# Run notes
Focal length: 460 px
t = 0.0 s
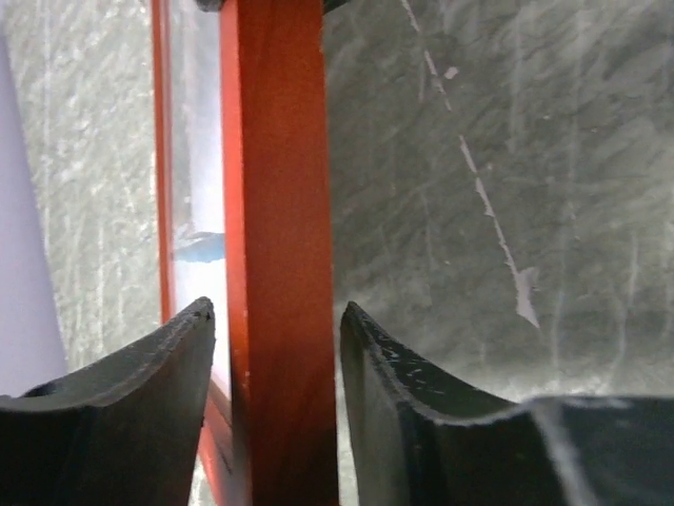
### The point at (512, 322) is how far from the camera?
25.7 cm

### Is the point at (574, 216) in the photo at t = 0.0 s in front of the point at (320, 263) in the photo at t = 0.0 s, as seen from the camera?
no

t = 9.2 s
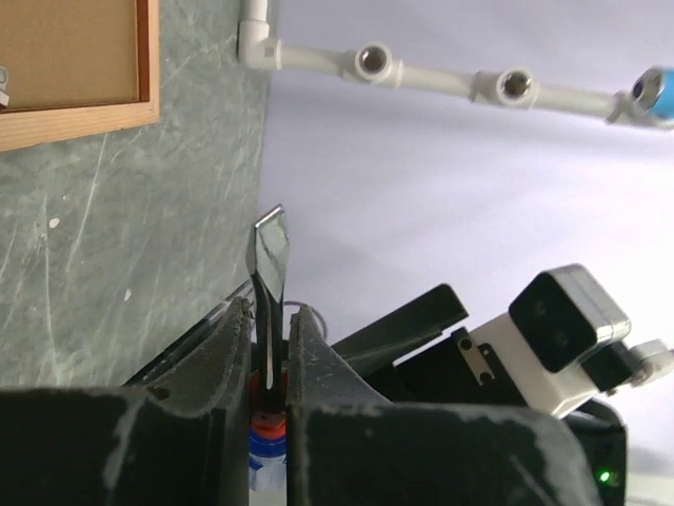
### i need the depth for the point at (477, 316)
79.9 cm

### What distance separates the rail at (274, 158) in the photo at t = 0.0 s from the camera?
9.9 cm

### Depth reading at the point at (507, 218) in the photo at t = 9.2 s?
77.3 cm

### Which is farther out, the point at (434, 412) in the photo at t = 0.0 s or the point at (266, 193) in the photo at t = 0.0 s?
the point at (266, 193) in the photo at t = 0.0 s

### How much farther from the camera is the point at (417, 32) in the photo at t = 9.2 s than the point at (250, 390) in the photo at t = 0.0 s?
63.9 cm

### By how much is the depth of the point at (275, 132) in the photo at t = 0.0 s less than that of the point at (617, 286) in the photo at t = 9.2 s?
68.2 cm

